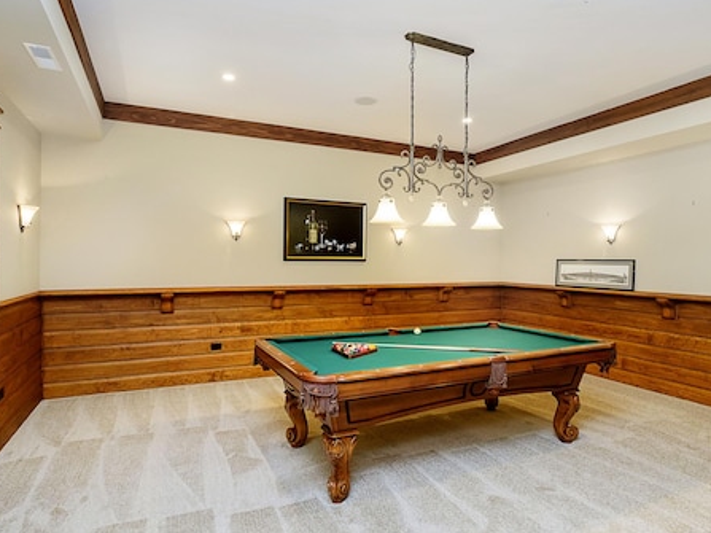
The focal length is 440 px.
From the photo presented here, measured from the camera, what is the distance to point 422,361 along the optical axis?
2.85 meters

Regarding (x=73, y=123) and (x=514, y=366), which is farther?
(x=73, y=123)

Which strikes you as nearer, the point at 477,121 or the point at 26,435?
the point at 26,435

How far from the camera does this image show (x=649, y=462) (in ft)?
10.1

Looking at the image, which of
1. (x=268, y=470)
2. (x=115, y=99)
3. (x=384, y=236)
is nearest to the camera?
(x=268, y=470)

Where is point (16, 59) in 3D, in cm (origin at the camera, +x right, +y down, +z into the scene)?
(-212, -130, 276)

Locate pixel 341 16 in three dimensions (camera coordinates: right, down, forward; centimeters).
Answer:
(-9, -164, 286)

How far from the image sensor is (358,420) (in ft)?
8.63

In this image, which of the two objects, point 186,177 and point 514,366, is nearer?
point 514,366

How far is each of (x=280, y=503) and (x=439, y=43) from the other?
3.19m

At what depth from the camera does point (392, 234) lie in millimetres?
5996

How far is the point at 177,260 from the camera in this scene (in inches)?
192

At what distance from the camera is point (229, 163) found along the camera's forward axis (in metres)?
5.07

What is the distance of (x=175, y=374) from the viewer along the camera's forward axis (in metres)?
4.81

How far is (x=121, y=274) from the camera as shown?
468cm

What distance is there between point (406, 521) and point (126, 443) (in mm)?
2186

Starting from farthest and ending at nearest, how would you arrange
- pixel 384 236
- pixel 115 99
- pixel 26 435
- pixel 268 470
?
pixel 384 236
pixel 115 99
pixel 26 435
pixel 268 470

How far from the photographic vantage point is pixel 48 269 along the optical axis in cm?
441

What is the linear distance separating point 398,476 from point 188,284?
3175mm

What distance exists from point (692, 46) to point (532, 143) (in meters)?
2.35

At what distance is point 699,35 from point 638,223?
7.67 ft

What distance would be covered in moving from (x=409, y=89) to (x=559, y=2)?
161 cm

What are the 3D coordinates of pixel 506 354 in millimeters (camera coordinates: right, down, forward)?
(1031, 593, 3047)
